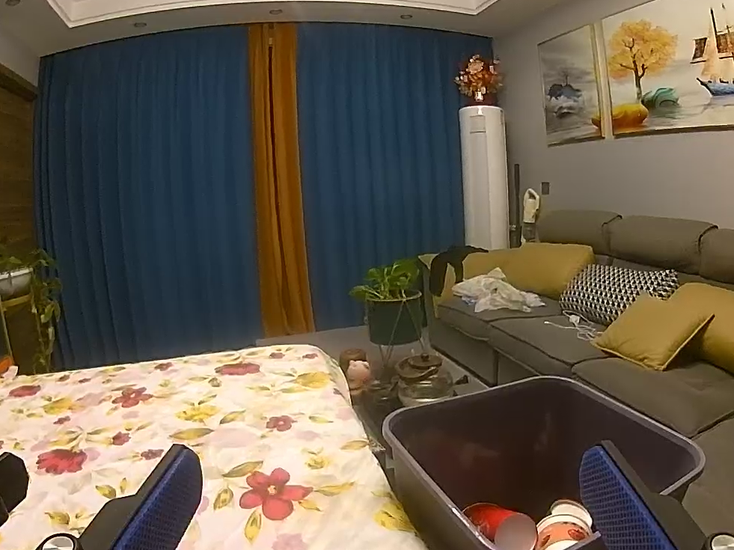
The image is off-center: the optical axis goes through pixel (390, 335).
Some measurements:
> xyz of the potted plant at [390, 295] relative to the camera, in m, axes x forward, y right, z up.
(1.548, 0.005, 0.097)
